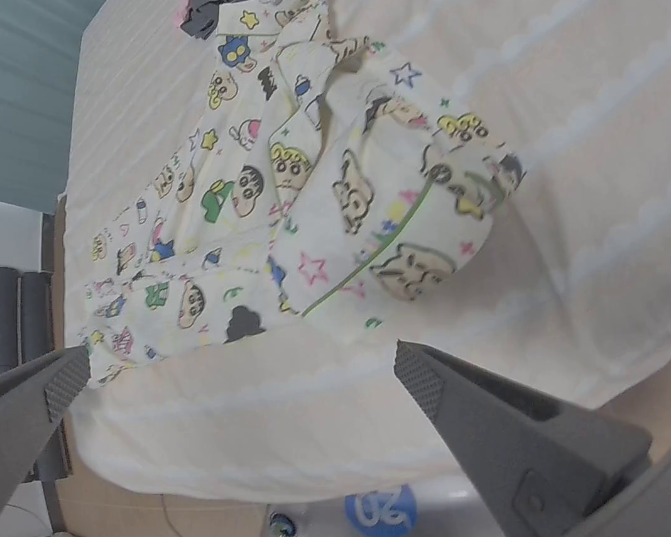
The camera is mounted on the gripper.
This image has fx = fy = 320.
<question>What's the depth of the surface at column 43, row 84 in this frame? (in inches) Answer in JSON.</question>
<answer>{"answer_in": 38.5}</answer>
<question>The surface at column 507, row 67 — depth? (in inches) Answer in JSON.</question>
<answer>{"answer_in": 8.6}</answer>
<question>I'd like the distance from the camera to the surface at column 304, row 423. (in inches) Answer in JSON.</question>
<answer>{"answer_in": 10.7}</answer>
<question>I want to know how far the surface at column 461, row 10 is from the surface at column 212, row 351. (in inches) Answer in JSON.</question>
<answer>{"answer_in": 15.5}</answer>
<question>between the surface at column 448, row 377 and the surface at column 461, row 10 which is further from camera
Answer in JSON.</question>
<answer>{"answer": "surface at column 461, row 10"}</answer>
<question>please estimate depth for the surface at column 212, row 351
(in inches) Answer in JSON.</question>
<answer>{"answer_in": 12.4}</answer>
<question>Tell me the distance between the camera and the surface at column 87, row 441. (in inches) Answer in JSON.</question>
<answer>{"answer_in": 16.5}</answer>
